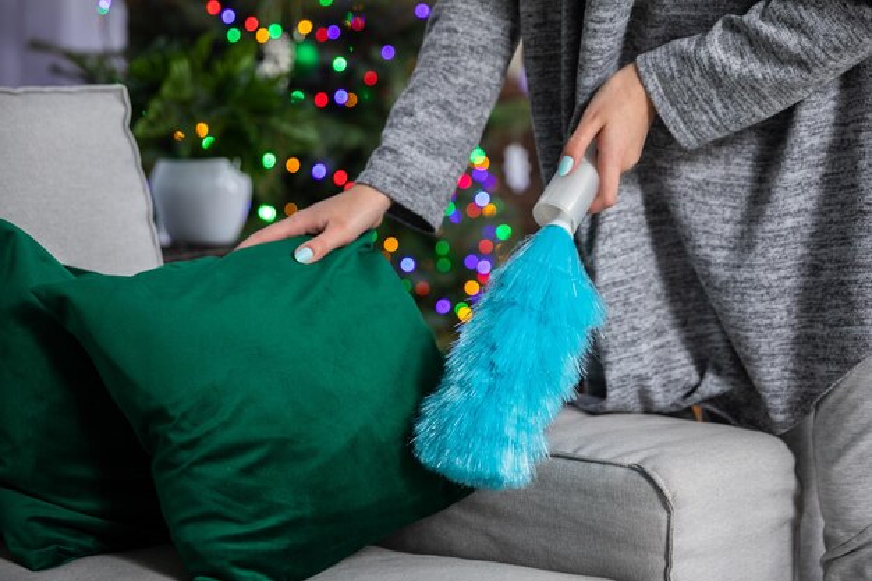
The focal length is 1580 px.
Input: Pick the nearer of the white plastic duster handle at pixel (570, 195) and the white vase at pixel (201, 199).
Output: The white plastic duster handle.
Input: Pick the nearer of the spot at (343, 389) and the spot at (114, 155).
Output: The spot at (343, 389).
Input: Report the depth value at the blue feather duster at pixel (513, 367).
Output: 4.9 ft.
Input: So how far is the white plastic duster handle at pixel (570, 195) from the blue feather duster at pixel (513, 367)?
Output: 0.7 ft.
